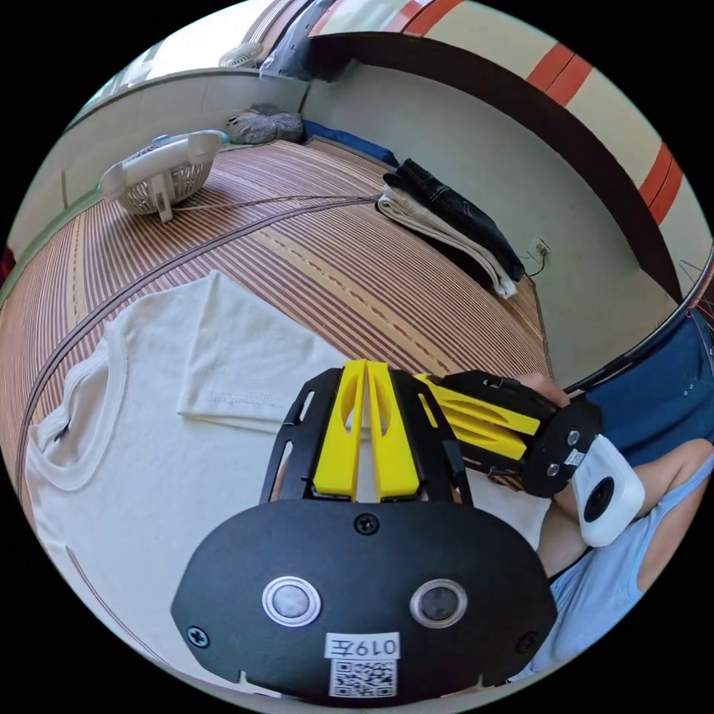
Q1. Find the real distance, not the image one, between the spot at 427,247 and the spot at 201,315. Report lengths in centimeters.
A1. 60.5 centimeters.

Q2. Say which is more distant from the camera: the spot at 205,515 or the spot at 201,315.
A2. The spot at 201,315.

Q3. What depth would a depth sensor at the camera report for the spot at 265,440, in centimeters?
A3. 20.1 centimeters.

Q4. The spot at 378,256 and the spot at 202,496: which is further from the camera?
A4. The spot at 378,256.

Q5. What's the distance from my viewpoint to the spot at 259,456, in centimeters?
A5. 19.1 centimeters.

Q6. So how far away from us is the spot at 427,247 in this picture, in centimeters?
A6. 56.1 centimeters.

